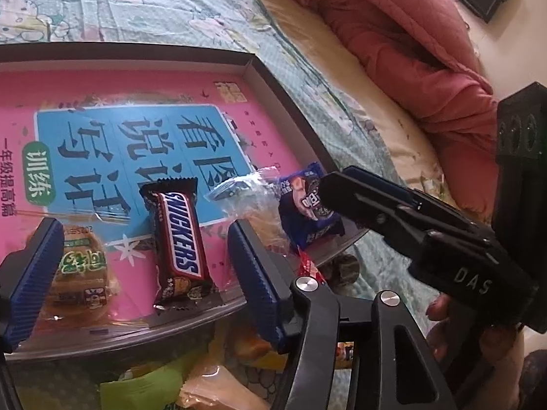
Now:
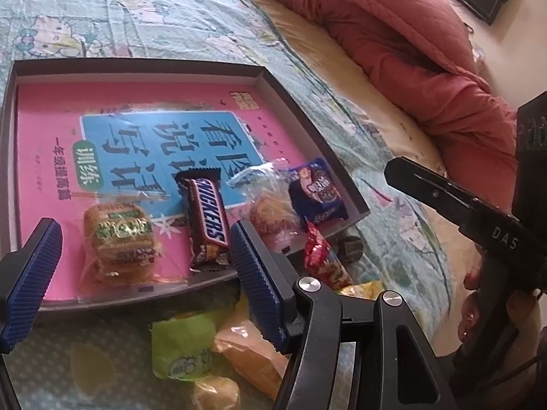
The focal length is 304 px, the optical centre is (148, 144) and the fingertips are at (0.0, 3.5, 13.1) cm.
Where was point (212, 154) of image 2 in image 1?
[189, 158]
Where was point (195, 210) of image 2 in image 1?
[163, 234]
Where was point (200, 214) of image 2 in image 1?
[168, 239]
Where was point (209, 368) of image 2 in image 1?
out of view
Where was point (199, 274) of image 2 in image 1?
[164, 313]
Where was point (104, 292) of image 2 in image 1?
[49, 334]
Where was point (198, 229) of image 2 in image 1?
[165, 257]
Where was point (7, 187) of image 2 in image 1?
out of view
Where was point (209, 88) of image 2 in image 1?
[190, 77]
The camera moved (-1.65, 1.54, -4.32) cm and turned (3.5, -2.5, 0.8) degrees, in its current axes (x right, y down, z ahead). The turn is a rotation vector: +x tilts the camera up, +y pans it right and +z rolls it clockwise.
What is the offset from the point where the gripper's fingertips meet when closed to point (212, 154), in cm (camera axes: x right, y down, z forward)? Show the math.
Same point in image 1: (189, 158)
Lens distortion: small
Without the rotation = (189, 158) rotated by (-3.5, 2.5, -0.8) degrees = (203, 176)
Shift in y = 176 − 154 = 22 px
Pixels from centre = 176 − 144 = 32 px
Depth = (focal length × move down − pixels from centre × move ahead) / shift = (304 × 1.54 − 32 × (-4.32)) / 22 = (468.16 − (-138.24)) / 22 = 606.4 / 22 = 27.6 cm
Right of the camera = (x − centre x) × depth / focal length = (212 − 148) × 27.6 / 304 = 5.8 cm
Down from the camera = (y − centre y) × depth / focal length = (154 − 144) × 27.6 / 304 = 0.9 cm
From the fingertips = (right, down, depth) − fingertips = (5.8, 0.9, 27.6) − (0.0, 3.5, 13.1) = (5.8, -2.6, 14.5) cm
Between the fingers? no
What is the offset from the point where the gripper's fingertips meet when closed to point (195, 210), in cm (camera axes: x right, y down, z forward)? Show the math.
Same point in image 1: (163, 234)
Lens distortion: small
Without the rotation = (163, 234) rotated by (-3.5, 2.5, -0.8) degrees = (178, 255)
Shift in y = 255 − 210 = 45 px
Pixels from centre = 255 − 144 = 111 px
Depth = (focal length × move down − pixels from centre × move ahead) / shift = (304 × 1.54 − 111 × (-4.32)) / 45 = (468.16 − (-479.52)) / 45 = 947.68 / 45 = 21.1 cm
Right of the camera = (x − centre x) × depth / focal length = (195 − 148) × 21.1 / 304 = 3.3 cm
Down from the camera = (y − centre y) × depth / focal length = (210 − 144) × 21.1 / 304 = 4.6 cm
From the fingertips = (right, down, depth) − fingertips = (3.3, 4.6, 21.1) − (0.0, 3.5, 13.1) = (3.3, 1.1, 8.0) cm
Between the fingers? no
